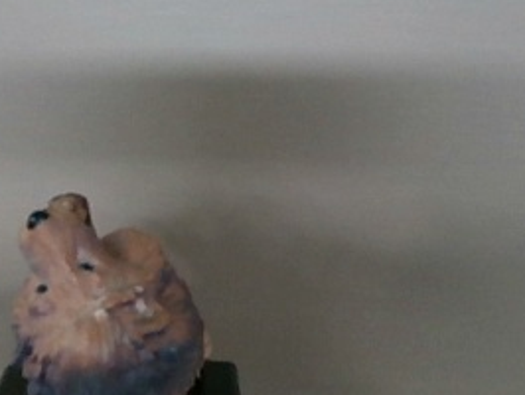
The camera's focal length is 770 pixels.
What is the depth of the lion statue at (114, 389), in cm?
13.0
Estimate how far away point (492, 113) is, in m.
0.225
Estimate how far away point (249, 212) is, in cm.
23.5
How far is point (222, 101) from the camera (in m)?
0.231
